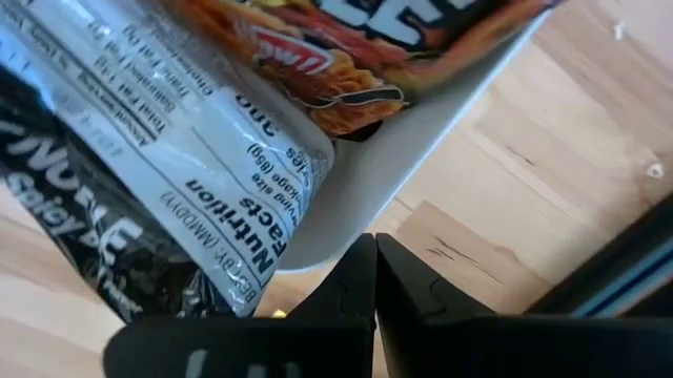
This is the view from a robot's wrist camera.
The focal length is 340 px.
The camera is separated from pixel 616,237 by one hundred ninety-three millimetres.
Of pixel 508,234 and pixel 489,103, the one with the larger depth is pixel 508,234.
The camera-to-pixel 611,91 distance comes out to one hundred fifty-eight millimetres.
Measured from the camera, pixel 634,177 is one hundred seventy-eight millimetres away.
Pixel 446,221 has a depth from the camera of one hundred ninety millimetres.
